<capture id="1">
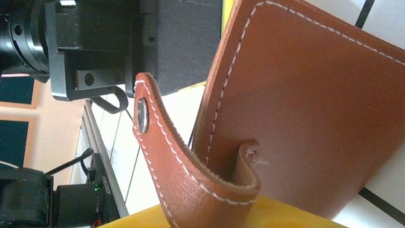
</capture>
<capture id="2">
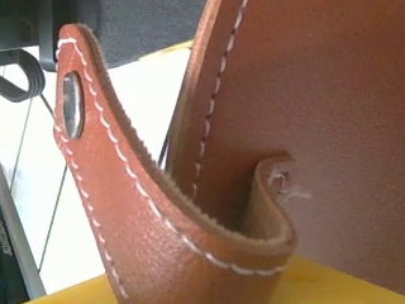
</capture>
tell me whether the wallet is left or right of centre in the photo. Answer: right
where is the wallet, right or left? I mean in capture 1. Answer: right
